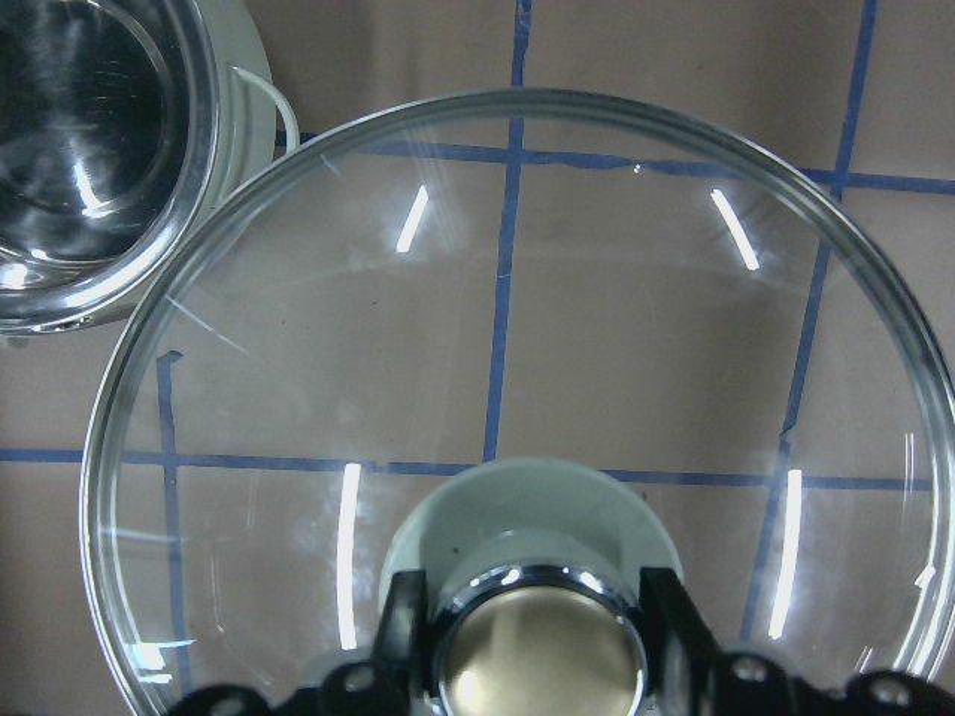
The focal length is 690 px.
shift to point the fingers at the lid at <588, 279>: Right: 6.5 cm / up: 7.6 cm.
end effector to the lid at <588, 279> axial: 35.4 cm.
